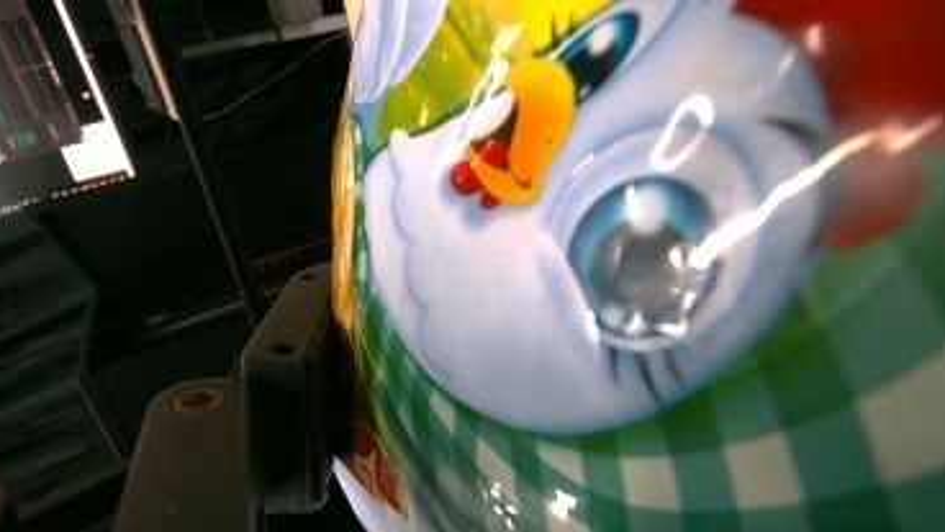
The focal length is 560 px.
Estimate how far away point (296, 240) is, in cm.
199.0
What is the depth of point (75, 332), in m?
2.02
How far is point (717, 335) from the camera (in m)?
0.05
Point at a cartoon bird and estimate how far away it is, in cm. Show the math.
Location: (584, 286)
Edges: (415, 358), (807, 64)
Size in pixels = sqrt((807 - 415)**2 + (358 - 64)**2) = 490 px
True size ~ 5.2 cm
Depth = focal length * true size / size in pixels = 560 * 5.2 / 490 = 5.9 cm
